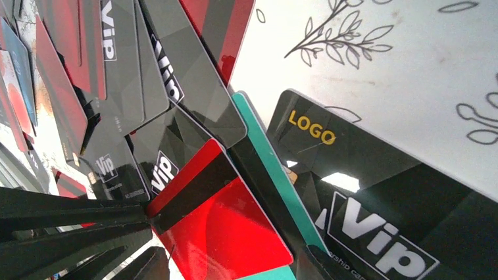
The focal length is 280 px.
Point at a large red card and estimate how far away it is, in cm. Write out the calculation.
Position in the image: (212, 225)
Edges: (178, 174), (244, 276)
Size in the image = √((244 - 178)² + (276 - 174)²) = 121 px
Actual size ≈ 5.4 cm
Depth = focal length · actual size / size in the image = 280 · 5.4 / 121 = 12.5 cm
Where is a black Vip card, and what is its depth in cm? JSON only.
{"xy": [404, 223], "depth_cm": 7.2}
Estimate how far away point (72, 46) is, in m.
0.165
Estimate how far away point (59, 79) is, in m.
0.196
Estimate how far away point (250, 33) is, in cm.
8.6
